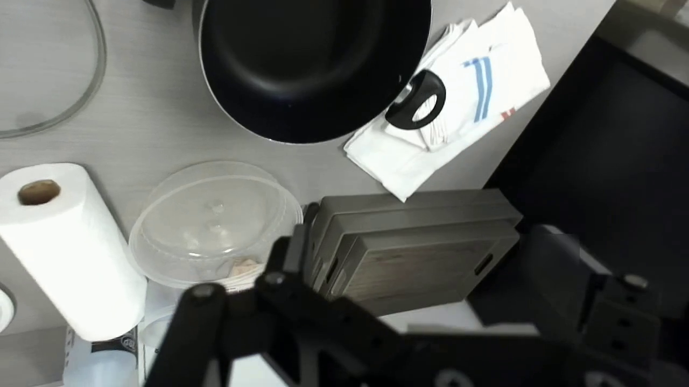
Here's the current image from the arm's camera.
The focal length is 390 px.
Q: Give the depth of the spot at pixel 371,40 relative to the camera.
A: The spot at pixel 371,40 sits 48.5 cm from the camera.
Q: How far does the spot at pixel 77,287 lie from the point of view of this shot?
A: From the look of it, the spot at pixel 77,287 is 51.7 cm from the camera.
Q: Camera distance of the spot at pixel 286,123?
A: The spot at pixel 286,123 appears at a camera distance of 48.4 cm.
